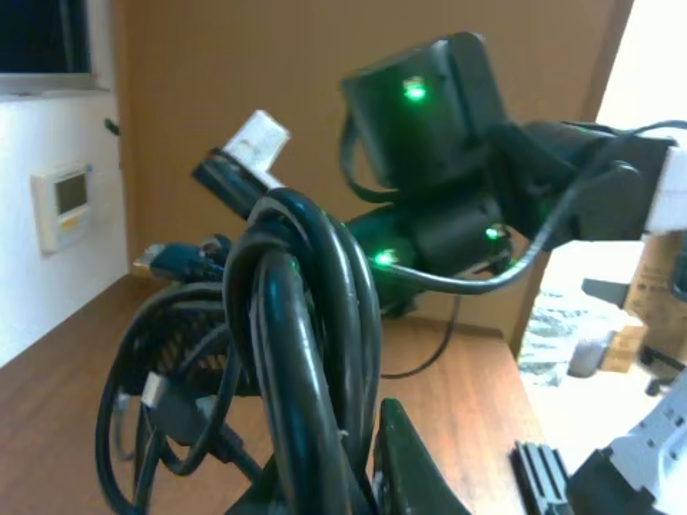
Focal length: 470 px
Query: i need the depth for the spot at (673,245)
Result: 88.0 in
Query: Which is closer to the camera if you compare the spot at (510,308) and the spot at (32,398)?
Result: the spot at (32,398)
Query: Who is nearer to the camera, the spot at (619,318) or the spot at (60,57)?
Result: the spot at (60,57)
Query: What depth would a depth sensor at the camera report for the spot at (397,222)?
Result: 9.9 in
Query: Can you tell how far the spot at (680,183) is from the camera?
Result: 9.7 in
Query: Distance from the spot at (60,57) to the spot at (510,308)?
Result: 37.1 in
